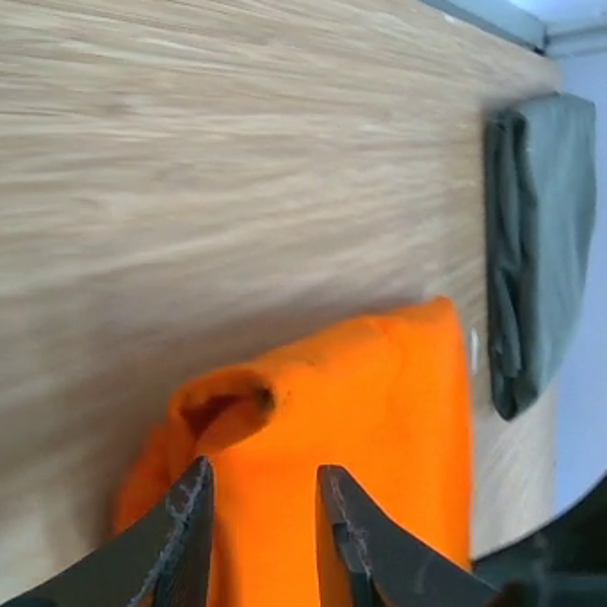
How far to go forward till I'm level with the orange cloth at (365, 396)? 6.9 centimetres
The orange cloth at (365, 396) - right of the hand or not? Yes
